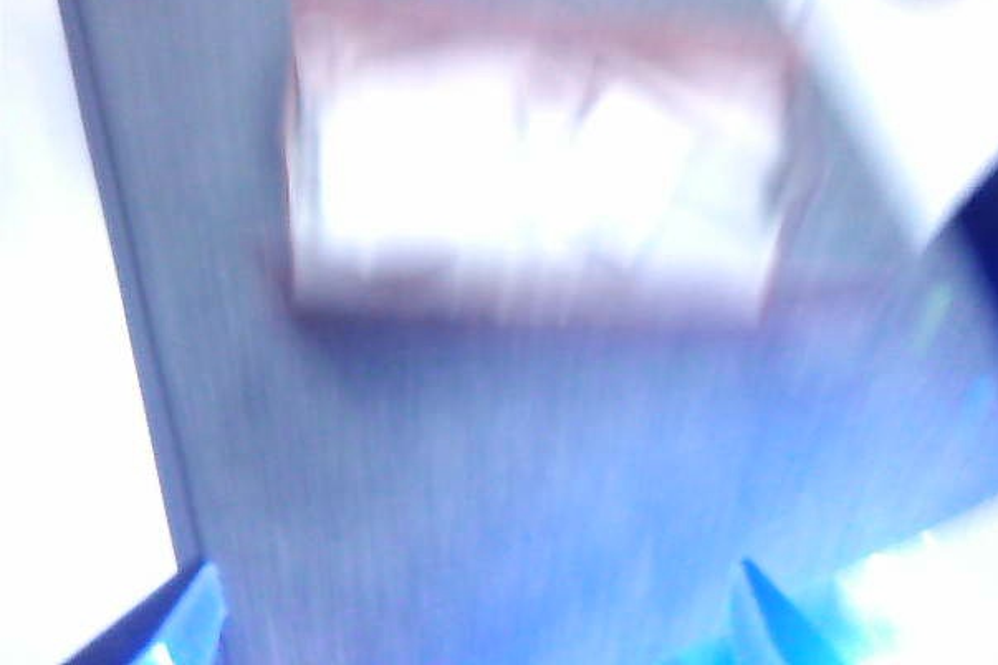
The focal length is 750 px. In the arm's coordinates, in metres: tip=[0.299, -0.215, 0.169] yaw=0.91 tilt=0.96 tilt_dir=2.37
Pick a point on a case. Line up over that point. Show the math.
Case: pixel (530, 171)
Going straight down, the gripper lands at: (436, 599)
Error right in the image: about 0.021 m
Error up in the image: about 0.131 m
Image right, in the arm's axes = (cos(yaw), sin(yaw)) = (cos(0.91), sin(0.91)) = (0.614, 0.790)
Image up, in the arm's axes = (-sin(yaw), cos(yaw)) = (-0.790, 0.614)
Move = error right * image right + error up * image up = 0.021 * (0.614, 0.790) + 0.131 * (-0.790, 0.614) = (-0.091, 0.097) m
Goal = tip + move = (0.299, -0.215) + (-0.091, 0.097) = (0.208, -0.118) m
Length of the move = sqrt((-0.091)^2 + 0.097^2) = 0.133 m
Already lined up (within 0.02 m)? 0.133 >= 0.02, so no
